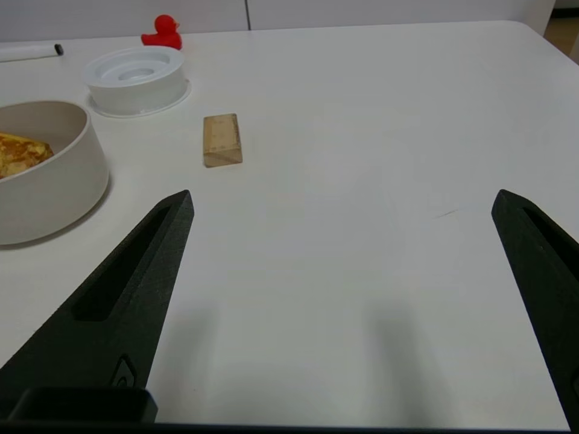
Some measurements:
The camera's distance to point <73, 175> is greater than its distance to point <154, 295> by 20.1 cm.
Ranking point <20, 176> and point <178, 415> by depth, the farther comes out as point <20, 176>.
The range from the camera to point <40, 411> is 6.4 cm.
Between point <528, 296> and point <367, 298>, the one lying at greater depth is point <367, 298>.
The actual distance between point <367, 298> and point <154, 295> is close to 17.5 cm.
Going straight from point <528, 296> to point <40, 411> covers 11.6 cm.
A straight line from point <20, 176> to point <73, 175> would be 4.0 cm long.
